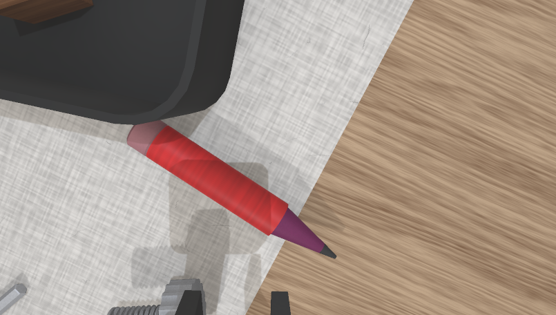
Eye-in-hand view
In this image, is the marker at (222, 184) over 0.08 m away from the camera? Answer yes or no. yes
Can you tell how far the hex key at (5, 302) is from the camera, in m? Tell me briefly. Somewhere near 0.210 m.
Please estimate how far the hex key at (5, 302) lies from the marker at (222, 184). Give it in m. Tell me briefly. roughly 0.135 m
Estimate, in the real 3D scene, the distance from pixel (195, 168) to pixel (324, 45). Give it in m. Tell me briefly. Approximately 0.083 m.
